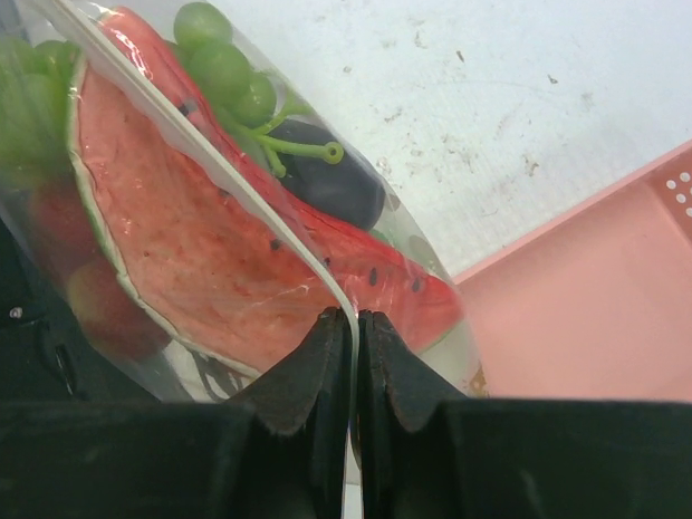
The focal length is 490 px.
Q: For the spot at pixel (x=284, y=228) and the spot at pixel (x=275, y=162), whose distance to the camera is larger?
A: The spot at pixel (x=275, y=162)
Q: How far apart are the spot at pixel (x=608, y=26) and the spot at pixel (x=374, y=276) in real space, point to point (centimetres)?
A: 47.4cm
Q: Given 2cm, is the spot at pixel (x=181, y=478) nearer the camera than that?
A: No
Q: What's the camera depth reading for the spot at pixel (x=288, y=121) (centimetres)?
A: 16.9cm
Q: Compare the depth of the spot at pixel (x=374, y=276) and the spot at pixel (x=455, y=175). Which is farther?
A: The spot at pixel (x=455, y=175)
